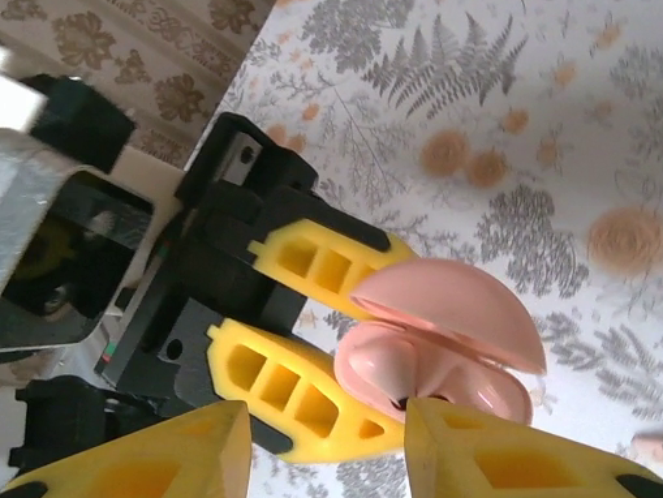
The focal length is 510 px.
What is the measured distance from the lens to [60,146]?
0.109 metres

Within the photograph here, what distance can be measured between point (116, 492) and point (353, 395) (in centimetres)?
6.8

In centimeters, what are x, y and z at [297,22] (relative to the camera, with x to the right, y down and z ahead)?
(-4.0, -26.6, 58.5)

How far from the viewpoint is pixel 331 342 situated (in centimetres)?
40.9

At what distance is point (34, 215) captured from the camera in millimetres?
95

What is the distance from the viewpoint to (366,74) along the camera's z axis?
18.89 inches

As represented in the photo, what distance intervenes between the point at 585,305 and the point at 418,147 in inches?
7.07

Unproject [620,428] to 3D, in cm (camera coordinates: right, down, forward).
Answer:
(15.0, 9.3, 26.9)

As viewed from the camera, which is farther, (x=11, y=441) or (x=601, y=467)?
(x=11, y=441)

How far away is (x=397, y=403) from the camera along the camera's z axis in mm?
122

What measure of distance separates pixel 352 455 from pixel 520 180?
267 mm

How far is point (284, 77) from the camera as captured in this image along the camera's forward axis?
56.7cm

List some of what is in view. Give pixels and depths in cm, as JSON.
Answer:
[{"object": "case", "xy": [482, 395], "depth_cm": 11.9}]

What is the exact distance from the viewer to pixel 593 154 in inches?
12.57

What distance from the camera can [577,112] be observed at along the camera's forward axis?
33.4 cm

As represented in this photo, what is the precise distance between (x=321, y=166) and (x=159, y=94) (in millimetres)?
315

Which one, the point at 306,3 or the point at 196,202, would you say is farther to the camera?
the point at 306,3

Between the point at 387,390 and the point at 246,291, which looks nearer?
the point at 387,390
